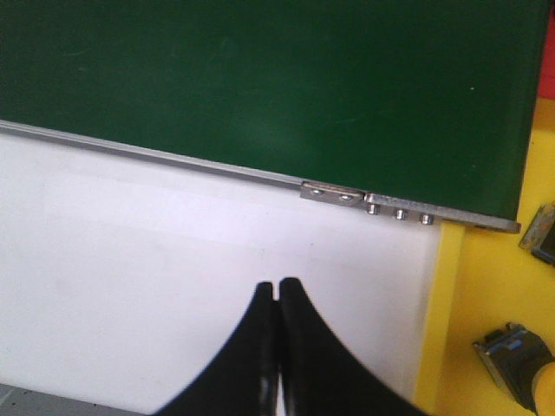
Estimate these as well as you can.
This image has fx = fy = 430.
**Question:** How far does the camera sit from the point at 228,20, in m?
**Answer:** It's roughly 0.228 m from the lens.

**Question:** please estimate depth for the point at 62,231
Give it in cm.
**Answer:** I'd say 29.4 cm.

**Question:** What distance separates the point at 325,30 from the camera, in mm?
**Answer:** Maybe 226 mm.

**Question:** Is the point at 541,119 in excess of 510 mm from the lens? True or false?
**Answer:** false

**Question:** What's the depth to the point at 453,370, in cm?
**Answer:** Roughly 27.7 cm.

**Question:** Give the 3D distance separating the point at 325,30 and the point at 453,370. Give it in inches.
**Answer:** It comes to 8.8 in.

